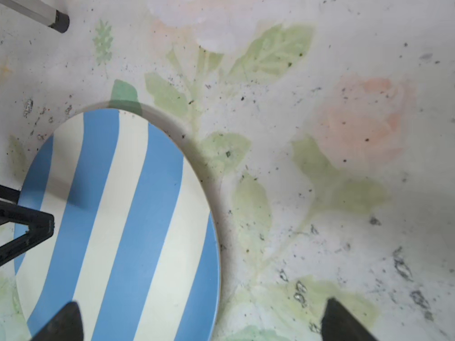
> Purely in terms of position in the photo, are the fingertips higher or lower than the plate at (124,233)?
lower
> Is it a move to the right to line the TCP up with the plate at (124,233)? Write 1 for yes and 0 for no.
0
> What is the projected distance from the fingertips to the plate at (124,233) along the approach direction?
109 mm
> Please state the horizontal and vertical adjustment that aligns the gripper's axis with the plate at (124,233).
59 mm to the left, then 68 mm down
